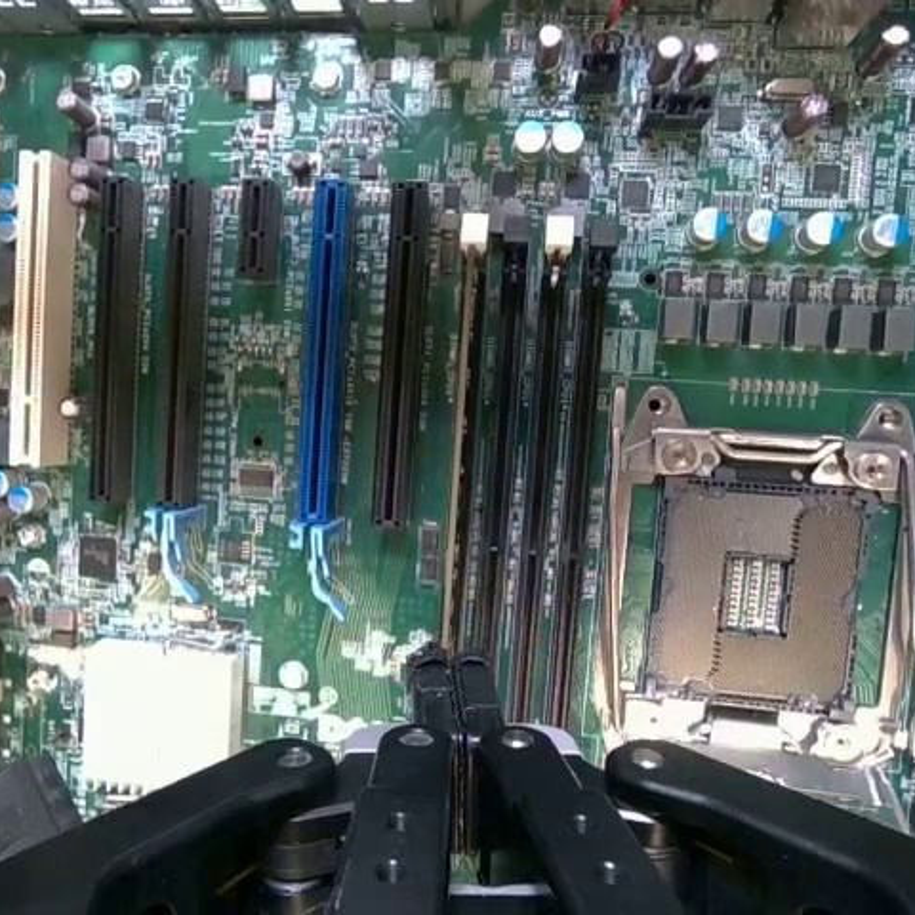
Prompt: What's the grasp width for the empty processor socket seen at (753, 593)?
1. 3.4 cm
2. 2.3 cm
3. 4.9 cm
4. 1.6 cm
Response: 3. 4.9 cm

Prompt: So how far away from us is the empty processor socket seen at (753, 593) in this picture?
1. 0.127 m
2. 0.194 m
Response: 2. 0.194 m

